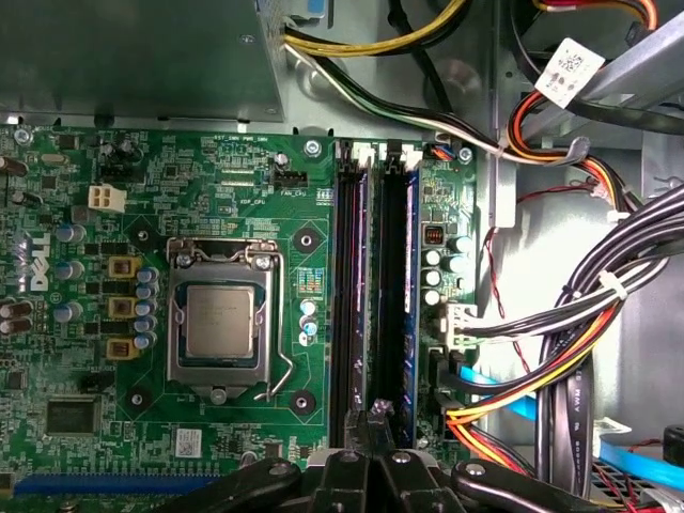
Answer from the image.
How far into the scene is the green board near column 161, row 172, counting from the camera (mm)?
196 mm
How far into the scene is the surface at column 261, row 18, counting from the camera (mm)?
122 mm
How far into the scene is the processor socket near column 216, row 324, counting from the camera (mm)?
190 mm
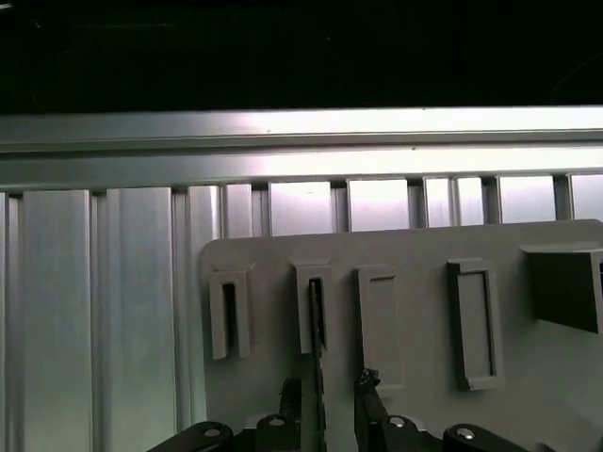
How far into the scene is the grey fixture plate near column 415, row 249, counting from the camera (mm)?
183 mm
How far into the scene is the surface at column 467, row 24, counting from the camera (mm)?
860 mm
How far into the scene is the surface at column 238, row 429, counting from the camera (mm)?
174 mm
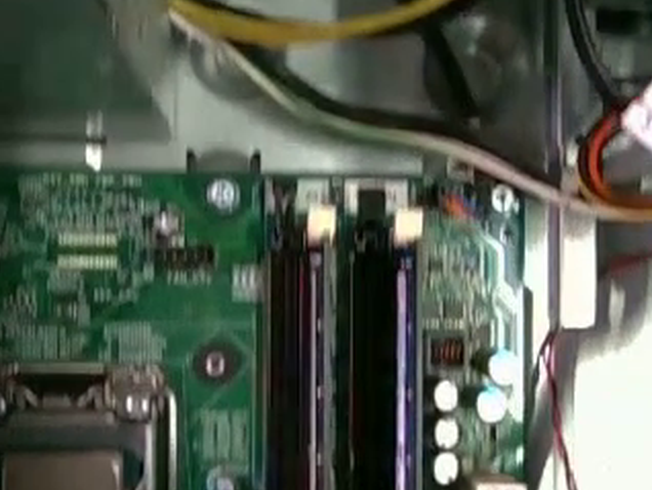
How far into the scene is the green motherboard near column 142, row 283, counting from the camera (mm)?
206 mm
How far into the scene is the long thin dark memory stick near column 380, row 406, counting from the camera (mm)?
200 mm
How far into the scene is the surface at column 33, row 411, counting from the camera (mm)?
198 mm
